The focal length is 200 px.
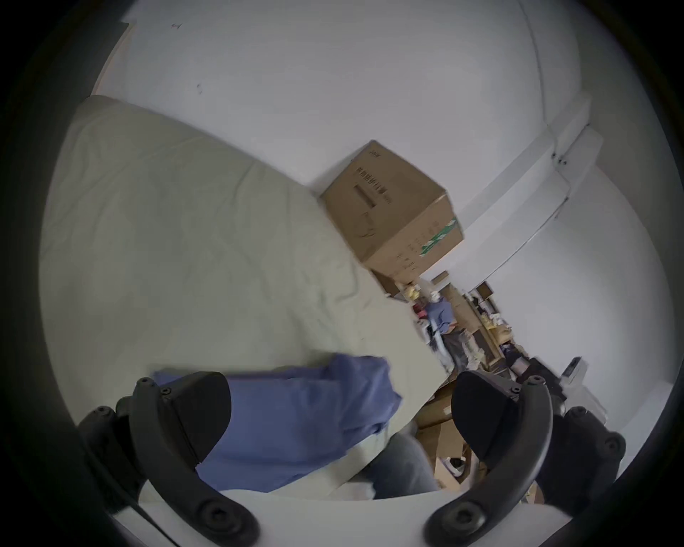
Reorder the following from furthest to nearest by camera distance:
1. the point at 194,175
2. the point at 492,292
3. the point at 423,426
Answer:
the point at 492,292
the point at 423,426
the point at 194,175

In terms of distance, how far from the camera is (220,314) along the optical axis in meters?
0.27

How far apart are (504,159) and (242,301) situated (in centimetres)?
262.7

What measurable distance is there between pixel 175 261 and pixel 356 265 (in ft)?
2.19

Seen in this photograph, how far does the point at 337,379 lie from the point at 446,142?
1610mm

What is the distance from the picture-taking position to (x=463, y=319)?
1.46 meters

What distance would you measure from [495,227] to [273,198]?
2956mm

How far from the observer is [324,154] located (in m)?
0.99

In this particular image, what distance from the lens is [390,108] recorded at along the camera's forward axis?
862 millimetres

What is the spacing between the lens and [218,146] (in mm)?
611

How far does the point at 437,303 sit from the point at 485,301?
1.96 meters

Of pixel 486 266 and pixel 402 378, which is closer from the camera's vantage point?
pixel 402 378

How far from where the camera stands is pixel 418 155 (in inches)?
47.05

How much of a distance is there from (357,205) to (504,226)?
2693 mm

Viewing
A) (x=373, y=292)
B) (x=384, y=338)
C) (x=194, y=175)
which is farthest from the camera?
(x=373, y=292)

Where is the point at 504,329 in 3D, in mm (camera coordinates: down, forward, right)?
(654, 1816, 1893)

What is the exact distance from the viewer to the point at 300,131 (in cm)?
83.4

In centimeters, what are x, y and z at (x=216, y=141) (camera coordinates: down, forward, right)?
(-57.4, 63.5, -54.4)

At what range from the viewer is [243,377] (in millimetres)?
235

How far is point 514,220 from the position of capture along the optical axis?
7.296ft

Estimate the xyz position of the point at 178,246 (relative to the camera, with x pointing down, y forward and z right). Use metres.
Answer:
(-0.048, 0.271, -0.283)

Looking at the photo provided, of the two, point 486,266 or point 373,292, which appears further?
point 486,266

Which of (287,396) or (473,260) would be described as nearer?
(287,396)
